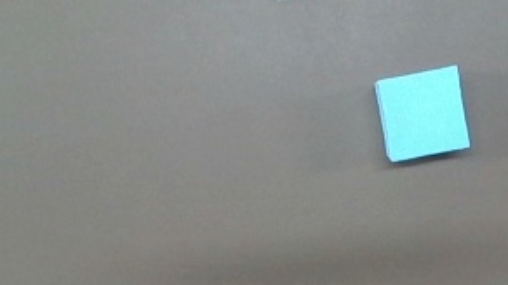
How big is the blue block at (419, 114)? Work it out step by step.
Actual size ≈ 6.5 cm
Edge pixels: (381, 122), (463, 107)
Size in pixels = √((463 - 381)² + (122 - 107)²) = 83 px
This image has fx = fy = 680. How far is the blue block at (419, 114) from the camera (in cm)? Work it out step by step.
Depth = focal length × actual size / size in pixels = 680 × 6.5 / 83 = 53.3 cm
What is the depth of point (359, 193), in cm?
55.7
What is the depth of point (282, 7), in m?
0.534
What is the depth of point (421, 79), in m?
0.525
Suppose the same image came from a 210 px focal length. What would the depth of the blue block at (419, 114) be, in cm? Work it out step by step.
Depth = focal length × actual size / size in pixels = 210 × 6.5 / 83 = 16.4 cm
